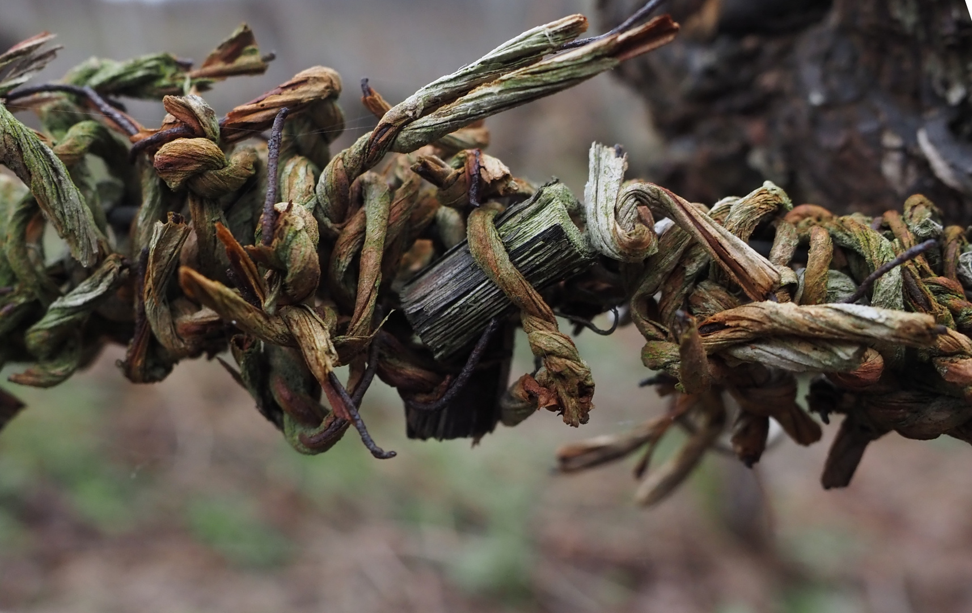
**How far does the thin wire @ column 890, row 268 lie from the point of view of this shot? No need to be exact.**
18 cm.

